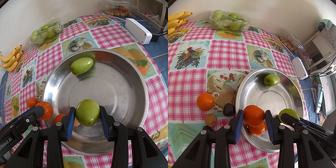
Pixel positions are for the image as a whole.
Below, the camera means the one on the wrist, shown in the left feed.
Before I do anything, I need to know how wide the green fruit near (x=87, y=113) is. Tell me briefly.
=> About 3.4 centimeters, judging by the image.
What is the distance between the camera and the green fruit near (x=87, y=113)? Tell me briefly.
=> Depth: 9.9 centimeters.
